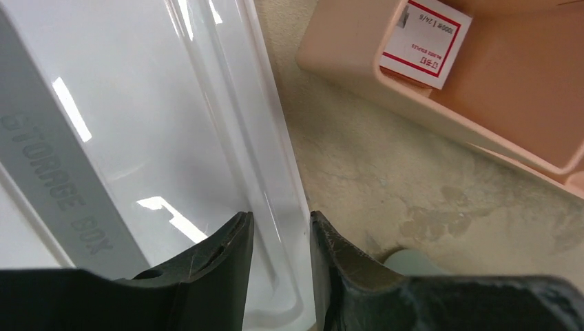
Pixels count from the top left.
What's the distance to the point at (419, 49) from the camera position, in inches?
5.7in.

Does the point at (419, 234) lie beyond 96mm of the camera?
Yes.

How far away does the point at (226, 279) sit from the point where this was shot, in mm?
89mm.

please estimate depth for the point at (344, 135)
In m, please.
0.173m.

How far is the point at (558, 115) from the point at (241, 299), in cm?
13.5cm.

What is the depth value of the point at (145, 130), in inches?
5.6in.

